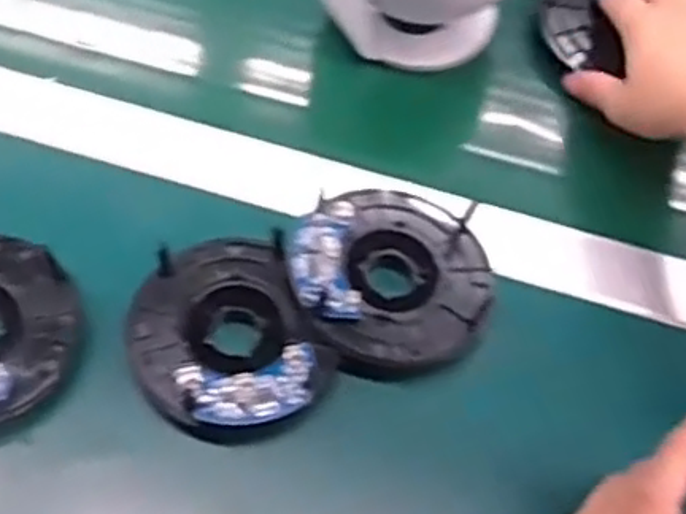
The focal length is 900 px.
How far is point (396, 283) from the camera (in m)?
0.441
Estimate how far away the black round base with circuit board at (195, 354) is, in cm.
44.1
